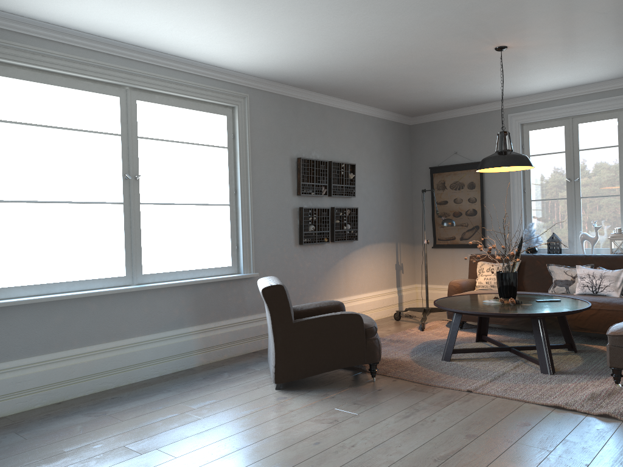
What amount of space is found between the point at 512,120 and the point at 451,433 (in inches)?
190

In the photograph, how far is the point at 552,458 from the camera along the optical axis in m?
2.70

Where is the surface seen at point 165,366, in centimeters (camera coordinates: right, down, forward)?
(-124, 116, 459)

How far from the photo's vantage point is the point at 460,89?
244 inches

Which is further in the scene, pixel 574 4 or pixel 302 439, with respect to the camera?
pixel 574 4

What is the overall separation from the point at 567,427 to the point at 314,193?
11.9ft

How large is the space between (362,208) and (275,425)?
12.9 ft

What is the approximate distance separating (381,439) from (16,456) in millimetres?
2008

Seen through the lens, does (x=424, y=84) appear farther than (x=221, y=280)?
Yes

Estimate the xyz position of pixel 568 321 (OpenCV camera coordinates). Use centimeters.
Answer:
(245, 88, 515)

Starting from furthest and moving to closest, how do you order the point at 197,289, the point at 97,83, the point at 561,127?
the point at 561,127 > the point at 197,289 > the point at 97,83

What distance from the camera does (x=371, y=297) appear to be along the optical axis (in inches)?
272

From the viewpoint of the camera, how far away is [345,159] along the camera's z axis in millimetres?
6615

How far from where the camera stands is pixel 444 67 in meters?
5.29

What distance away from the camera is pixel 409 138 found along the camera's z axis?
7.75 m

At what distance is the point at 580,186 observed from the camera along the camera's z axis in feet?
20.8

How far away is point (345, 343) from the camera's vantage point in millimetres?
4058

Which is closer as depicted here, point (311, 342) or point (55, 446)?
point (55, 446)

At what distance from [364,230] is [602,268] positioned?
270cm

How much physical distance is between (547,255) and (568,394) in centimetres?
264

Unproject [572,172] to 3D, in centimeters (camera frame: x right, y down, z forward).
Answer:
(309, -68, 639)

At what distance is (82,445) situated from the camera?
10.1 feet

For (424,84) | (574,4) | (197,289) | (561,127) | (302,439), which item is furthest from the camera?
(561,127)
